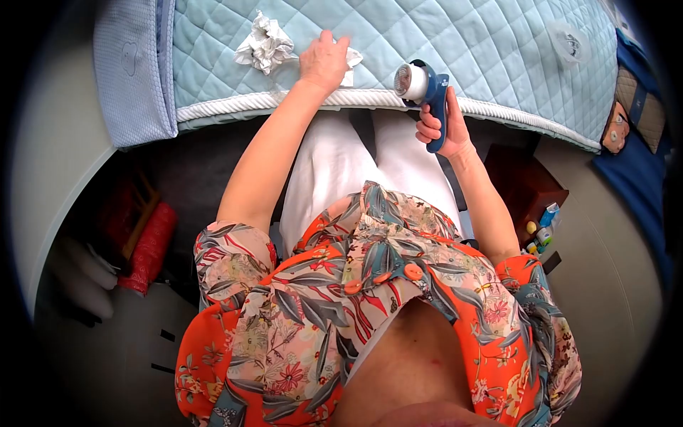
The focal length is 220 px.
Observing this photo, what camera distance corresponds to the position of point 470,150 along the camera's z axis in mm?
323

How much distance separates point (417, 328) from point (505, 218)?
247 millimetres

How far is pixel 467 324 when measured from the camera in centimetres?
11.2

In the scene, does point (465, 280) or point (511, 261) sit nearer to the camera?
point (465, 280)

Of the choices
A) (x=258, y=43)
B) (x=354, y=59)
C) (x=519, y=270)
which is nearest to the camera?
(x=519, y=270)

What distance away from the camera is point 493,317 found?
0.12 metres

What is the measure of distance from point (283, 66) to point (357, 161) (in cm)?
23.8

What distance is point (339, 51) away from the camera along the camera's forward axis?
26.7 centimetres

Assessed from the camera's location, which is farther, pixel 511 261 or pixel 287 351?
pixel 511 261

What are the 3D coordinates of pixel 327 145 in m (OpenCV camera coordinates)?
(-0.041, -0.133, 0.469)

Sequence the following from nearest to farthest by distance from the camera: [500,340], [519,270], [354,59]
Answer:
[500,340]
[519,270]
[354,59]

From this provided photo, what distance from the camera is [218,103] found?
361mm

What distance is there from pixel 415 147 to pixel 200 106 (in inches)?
19.71

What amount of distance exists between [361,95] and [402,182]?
0.19 m

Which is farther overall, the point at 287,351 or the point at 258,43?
the point at 258,43

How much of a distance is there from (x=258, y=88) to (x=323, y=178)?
0.736ft

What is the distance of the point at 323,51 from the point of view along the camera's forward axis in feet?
0.86

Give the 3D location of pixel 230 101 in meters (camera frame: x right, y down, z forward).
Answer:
(-0.235, -0.213, 0.366)

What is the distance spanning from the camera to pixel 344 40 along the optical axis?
0.909 ft

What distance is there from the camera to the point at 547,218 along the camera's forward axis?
2.812ft

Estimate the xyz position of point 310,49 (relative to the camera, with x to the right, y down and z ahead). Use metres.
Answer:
(-0.054, -0.239, 0.269)

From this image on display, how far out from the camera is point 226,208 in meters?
0.23

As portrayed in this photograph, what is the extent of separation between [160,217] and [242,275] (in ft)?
4.75
